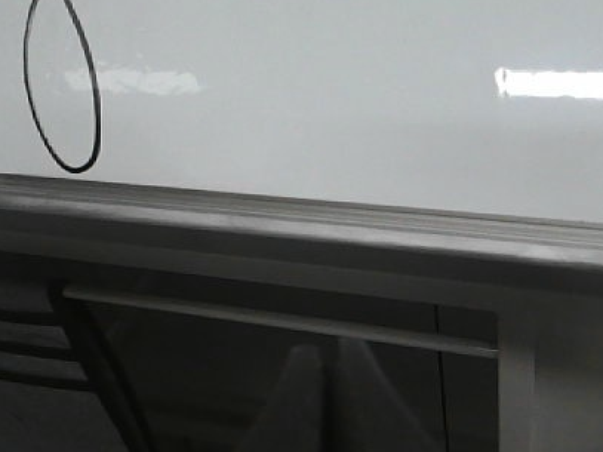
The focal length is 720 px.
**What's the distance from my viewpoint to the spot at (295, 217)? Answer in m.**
0.341 m or so.

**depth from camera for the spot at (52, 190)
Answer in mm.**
Roughly 393 mm.

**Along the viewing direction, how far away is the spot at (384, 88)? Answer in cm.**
Close to 31.9 cm.

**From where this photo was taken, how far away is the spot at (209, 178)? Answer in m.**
I'd say 0.359 m.

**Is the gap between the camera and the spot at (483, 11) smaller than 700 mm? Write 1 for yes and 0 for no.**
1

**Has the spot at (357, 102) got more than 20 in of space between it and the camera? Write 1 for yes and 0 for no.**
0

